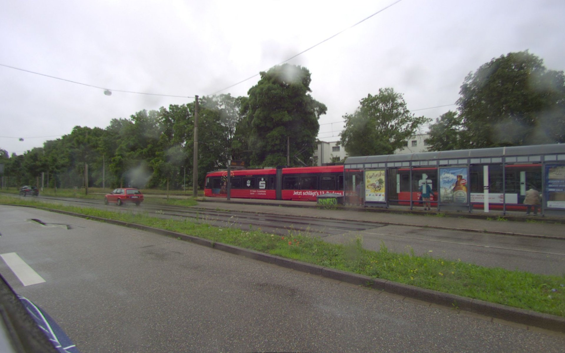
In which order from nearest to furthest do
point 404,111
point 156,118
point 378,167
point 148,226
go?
point 148,226, point 378,167, point 404,111, point 156,118

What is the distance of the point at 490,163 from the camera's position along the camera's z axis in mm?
13357

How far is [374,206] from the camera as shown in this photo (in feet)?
55.0

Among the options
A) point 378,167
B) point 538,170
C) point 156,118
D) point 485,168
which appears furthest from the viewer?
point 156,118

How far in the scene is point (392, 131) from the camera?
193ft

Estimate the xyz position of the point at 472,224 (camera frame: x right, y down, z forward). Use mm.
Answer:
(7892, 1934, 11897)

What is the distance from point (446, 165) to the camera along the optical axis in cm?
1446

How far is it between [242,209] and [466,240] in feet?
42.8

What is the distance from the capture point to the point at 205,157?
47.8 m

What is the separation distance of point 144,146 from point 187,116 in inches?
795

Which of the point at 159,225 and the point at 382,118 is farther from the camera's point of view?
the point at 382,118

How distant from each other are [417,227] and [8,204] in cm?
2758

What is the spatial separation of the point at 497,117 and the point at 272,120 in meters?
30.0

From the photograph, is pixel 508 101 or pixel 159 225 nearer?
pixel 159 225

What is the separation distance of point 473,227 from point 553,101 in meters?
37.1

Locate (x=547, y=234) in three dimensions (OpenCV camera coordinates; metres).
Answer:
(8.81, 1.88, 9.62)

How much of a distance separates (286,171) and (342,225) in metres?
16.7

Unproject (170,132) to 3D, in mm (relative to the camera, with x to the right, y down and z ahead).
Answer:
(-22744, -8794, 61897)

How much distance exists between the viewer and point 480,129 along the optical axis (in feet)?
129

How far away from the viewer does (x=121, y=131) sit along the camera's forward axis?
221ft

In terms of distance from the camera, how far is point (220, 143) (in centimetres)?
4782

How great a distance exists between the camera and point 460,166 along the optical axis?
45.9ft

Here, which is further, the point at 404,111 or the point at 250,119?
the point at 404,111
